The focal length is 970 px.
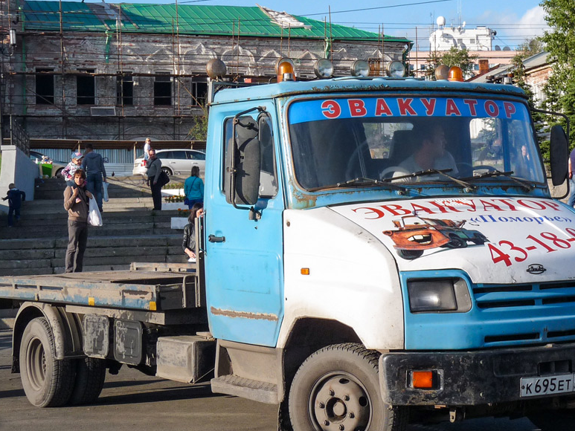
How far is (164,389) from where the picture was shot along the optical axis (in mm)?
9881

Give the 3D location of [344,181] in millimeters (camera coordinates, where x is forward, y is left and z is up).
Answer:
(6446, -378, 226)

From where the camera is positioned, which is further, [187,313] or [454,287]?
[187,313]

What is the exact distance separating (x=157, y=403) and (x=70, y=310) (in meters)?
1.24

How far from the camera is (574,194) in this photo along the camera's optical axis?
1817 centimetres

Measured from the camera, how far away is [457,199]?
6.41 m

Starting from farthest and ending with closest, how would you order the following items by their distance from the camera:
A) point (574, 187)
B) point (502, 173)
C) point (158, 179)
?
point (158, 179), point (574, 187), point (502, 173)

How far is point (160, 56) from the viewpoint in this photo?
167 feet

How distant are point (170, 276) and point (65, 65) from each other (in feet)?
138

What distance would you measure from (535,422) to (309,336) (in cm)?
198

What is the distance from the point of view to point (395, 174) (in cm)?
653

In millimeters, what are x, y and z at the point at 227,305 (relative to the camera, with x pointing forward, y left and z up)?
(6941, 426, -648)

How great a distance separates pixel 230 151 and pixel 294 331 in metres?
1.36

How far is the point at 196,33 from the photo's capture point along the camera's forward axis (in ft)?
169

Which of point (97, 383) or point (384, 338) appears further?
point (97, 383)

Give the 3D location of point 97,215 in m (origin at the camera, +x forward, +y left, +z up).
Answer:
(16.73, 3.26, 0.01)

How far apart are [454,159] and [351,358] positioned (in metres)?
1.67

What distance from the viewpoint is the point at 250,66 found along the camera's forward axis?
168 feet

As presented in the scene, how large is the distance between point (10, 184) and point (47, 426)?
16.8 m

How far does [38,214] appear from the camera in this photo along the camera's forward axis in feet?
79.2

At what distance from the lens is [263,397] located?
6483 millimetres

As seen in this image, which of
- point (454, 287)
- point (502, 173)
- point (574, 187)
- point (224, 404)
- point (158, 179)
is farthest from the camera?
point (158, 179)

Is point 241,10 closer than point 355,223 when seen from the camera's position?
No
